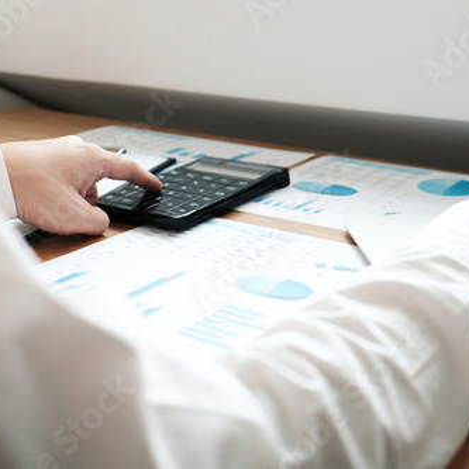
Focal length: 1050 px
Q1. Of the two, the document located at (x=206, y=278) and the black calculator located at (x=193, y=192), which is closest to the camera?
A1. document

